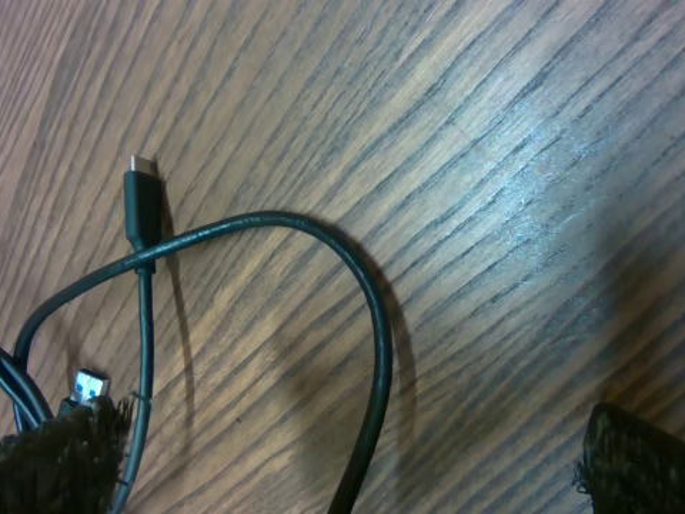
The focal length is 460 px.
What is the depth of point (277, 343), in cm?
14.7
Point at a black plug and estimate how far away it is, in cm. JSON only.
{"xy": [143, 186], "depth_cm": 15.9}
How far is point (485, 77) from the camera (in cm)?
11.4
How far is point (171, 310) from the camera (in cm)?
16.6
